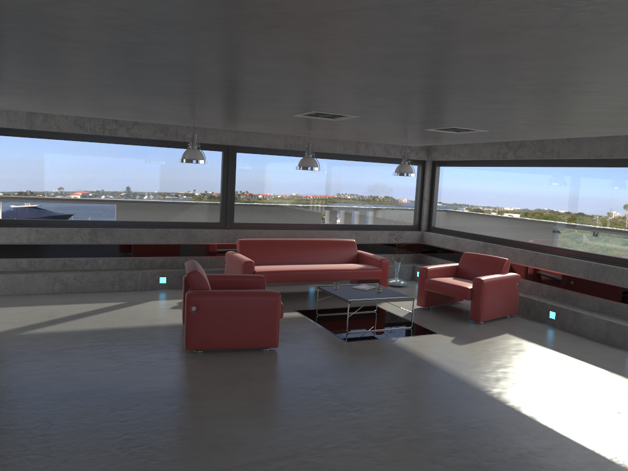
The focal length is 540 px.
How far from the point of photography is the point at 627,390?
5.47m

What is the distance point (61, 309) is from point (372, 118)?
4.90 metres

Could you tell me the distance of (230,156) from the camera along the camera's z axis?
380 inches

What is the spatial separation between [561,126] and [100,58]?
4.55 m

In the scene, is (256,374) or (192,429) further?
(256,374)

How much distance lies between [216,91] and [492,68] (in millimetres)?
2377

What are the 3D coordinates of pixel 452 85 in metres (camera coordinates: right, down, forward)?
(0.95, -1.03, 3.75)

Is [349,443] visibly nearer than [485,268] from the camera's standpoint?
Yes

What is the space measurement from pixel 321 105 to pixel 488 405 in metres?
3.15

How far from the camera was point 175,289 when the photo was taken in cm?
906

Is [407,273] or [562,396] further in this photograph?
[407,273]

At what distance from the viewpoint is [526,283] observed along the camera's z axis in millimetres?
8928

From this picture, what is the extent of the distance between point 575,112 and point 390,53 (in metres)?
2.57

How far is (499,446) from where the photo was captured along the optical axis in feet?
13.6

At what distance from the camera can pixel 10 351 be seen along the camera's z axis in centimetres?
566

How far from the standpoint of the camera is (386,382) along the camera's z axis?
17.5ft

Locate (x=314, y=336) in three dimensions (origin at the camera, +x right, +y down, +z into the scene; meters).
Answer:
(0.01, 1.26, 6.75)

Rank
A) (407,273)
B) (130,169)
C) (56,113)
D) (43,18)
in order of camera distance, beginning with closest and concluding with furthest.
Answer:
(43,18), (56,113), (130,169), (407,273)

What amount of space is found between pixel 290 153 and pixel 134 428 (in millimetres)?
6785

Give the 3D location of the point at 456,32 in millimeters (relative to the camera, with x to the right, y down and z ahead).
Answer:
(644, -915, 2456)

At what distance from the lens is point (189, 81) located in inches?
165

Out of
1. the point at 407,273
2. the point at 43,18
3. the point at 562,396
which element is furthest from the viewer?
the point at 407,273

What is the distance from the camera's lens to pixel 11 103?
6.44 metres
